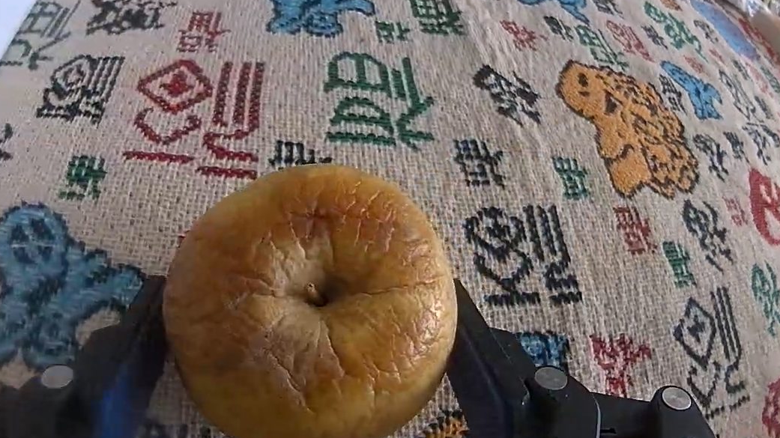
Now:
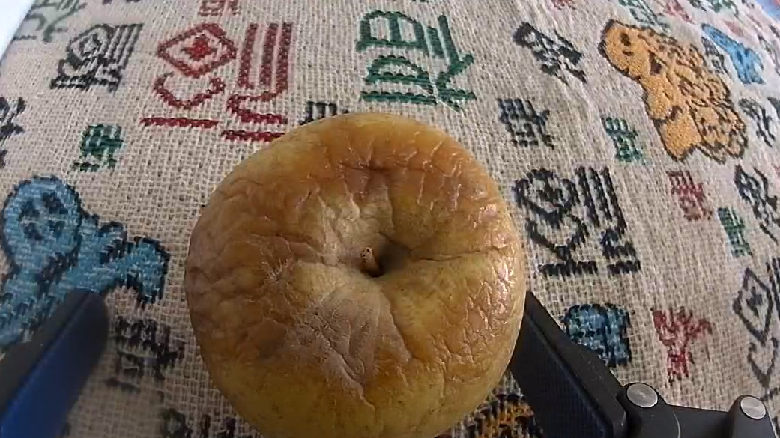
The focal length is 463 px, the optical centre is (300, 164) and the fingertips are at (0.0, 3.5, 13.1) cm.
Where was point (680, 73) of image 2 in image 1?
[635, 111]
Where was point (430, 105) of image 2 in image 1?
[390, 146]
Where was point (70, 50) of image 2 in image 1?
[55, 79]
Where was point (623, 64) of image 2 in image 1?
[578, 104]
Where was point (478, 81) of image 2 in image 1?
[436, 123]
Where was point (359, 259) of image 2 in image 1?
[304, 292]
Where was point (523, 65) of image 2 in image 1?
[480, 107]
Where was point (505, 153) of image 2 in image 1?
[458, 192]
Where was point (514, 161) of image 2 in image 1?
[466, 200]
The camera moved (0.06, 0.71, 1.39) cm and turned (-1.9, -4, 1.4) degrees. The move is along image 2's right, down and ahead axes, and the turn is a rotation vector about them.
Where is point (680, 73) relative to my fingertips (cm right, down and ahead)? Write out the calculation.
Same point in image 1: (635, 111)
Lens distortion: too large to triangulate
Depth: about 17.2 cm
Right of the camera: about 19.2 cm
Down from the camera: about -4.6 cm
From the fingertips = (right, down, depth) - fingertips = (19.2, -4.6, 17.2) - (0.0, 3.5, 13.1) = (19.2, -8.1, 4.1) cm
Is that point where the fingertips would close? no
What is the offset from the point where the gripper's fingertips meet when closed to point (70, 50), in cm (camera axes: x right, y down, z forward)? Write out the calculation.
Same point in image 1: (55, 79)
Lens distortion: too large to triangulate
Depth: about 17.4 cm
Right of the camera: about -9.7 cm
Down from the camera: about -4.8 cm
From the fingertips = (right, down, depth) - fingertips = (-9.7, -4.8, 17.4) - (0.0, 3.5, 13.1) = (-9.7, -8.3, 4.3) cm
Is that point where the fingertips would close? no
